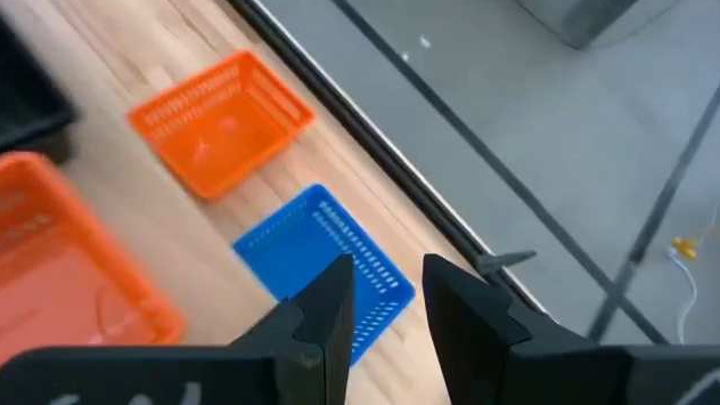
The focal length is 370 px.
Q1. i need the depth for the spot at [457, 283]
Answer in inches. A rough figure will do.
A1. 3

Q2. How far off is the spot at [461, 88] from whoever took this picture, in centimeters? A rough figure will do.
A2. 190

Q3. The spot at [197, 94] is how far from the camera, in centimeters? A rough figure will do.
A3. 41

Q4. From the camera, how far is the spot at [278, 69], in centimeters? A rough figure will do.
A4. 49

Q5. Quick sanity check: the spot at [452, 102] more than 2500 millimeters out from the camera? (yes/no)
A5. no

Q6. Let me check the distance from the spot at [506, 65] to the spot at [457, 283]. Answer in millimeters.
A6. 2314

